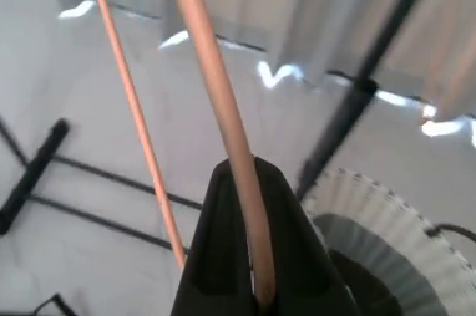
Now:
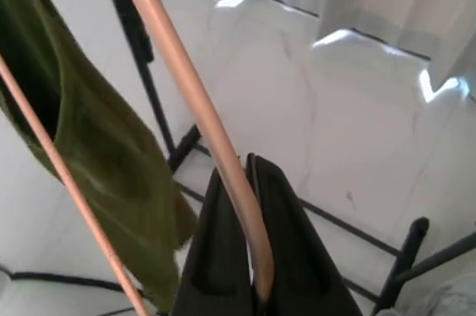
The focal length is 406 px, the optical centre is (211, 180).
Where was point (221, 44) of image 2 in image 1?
[69, 53]
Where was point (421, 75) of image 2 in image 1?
[259, 65]
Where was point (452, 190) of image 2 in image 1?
[299, 163]
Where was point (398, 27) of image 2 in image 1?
[233, 24]
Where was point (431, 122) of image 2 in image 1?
[275, 104]
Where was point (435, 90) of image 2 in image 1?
[273, 76]
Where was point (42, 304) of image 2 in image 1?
out of view
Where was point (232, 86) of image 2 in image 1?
[85, 93]
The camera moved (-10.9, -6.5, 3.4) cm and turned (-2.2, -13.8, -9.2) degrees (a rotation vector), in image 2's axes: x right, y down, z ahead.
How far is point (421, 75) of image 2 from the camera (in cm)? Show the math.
In image 1: (259, 65)
Lens distortion: small
Corrected for the turn = (259, 65) rotated by (2.2, 13.8, 9.2) degrees = (385, 58)
Shift in x = 385 - 421 = -36 px
Pixels from centre = 385 - 211 = 174 px
Depth = (focal length · move right - pixels from centre · move ahead) / shift = (406 · (-10.9) - 174 · 3.4) / (-36) = (-4425.4 - 591.6) / (-36) = -5017 / (-36) = 139.4 cm
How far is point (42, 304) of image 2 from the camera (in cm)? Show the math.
In image 1: out of view, so can't triangulate
Estimated depth ≈ 113.1 cm
